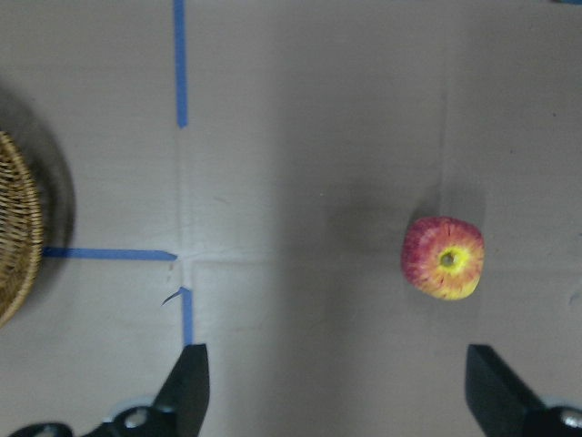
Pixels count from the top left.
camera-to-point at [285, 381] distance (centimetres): 43
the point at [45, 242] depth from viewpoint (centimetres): 40
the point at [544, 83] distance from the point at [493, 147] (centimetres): 7
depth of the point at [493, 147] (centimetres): 39
